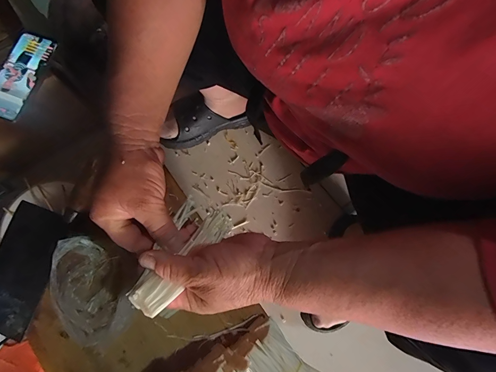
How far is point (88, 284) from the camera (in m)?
0.359
